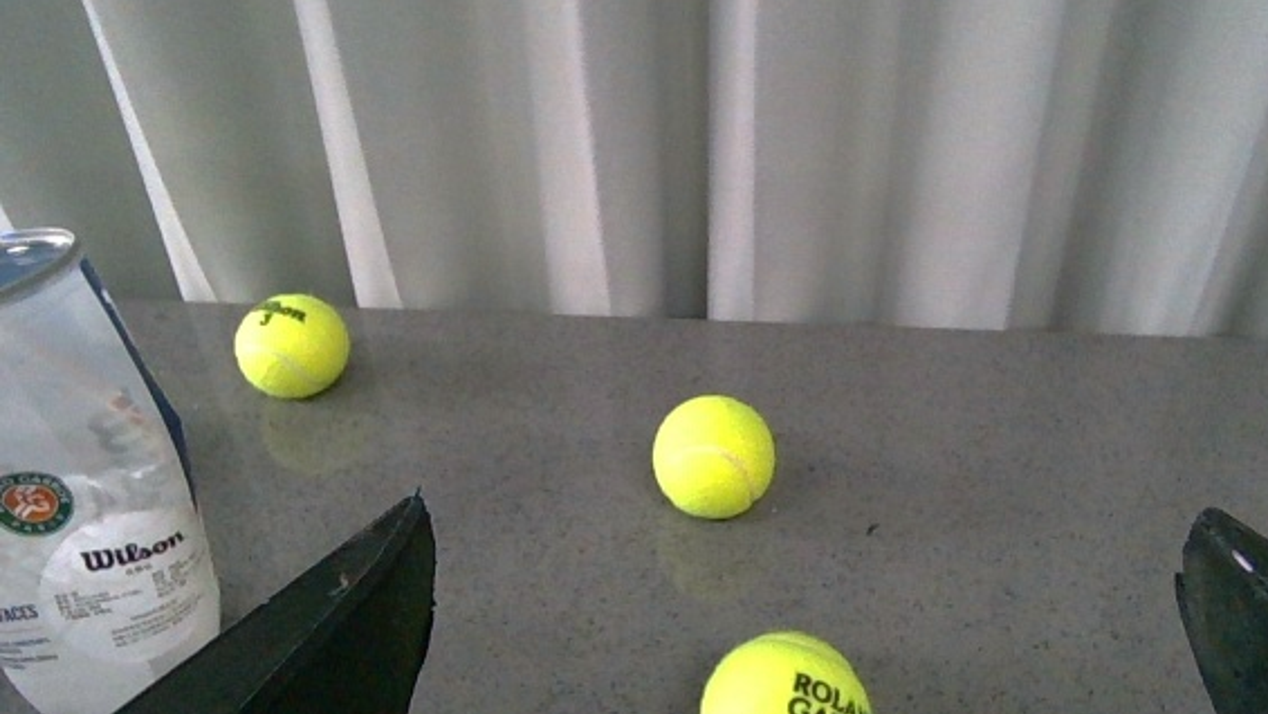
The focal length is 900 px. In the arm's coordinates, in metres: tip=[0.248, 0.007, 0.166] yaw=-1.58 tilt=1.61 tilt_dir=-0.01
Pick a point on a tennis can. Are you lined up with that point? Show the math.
Tennis can: pixel (90, 477)
Spot straight below the gripper: below the picture
Error right in the picture ≈ -0.239 m
Error up in the picture ≈ 0.180 m
Picture right, in the arm's axes = (cos(yaw), sin(yaw)) = (cos(-1.58), sin(-1.58)) = (-0.009, -1.000)
Picture up, in the arm's axes = (-sin(yaw), cos(yaw)) = (1.000, -0.009)
Move = error right * picture right + error up * picture up = -0.239 * (-0.009, -1.000) + 0.180 * (1.000, -0.009) = (0.182, 0.237) m
Target = tip + move = (0.248, 0.007) + (0.182, 0.237) = (0.430, 0.244) m
Distance to move = sqrt(0.182^2 + 0.237^2) = 0.299 m
Lined up (within 0.02 m)? 0.299 >= 0.02, so no
